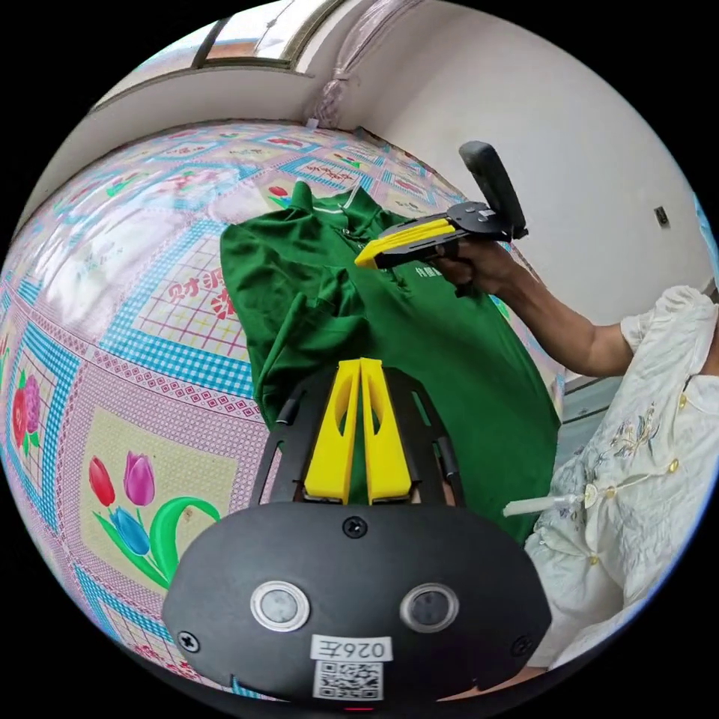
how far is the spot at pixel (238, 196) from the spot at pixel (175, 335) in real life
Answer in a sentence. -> It comes to 13.7 in.
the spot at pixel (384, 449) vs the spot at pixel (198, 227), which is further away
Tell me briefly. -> Farther: the spot at pixel (198, 227)
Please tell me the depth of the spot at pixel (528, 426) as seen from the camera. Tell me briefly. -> Looks like 15.3 in.
